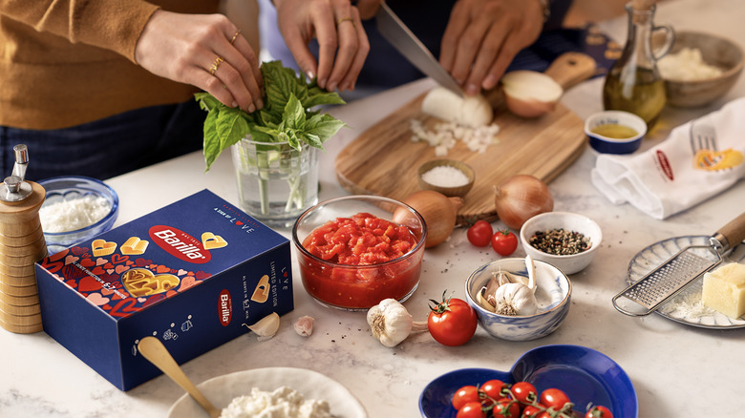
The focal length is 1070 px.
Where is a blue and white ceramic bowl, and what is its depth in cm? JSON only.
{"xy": [544, 297], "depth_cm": 97.0}
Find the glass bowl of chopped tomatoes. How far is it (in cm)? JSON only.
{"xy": [359, 251], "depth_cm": 96.6}
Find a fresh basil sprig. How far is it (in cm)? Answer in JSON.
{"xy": [273, 114], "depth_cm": 106.4}
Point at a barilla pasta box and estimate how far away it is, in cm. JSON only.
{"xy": [164, 285], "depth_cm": 89.3}
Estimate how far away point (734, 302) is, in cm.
94.8
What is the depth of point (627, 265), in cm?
104.2
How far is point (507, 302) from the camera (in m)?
0.94
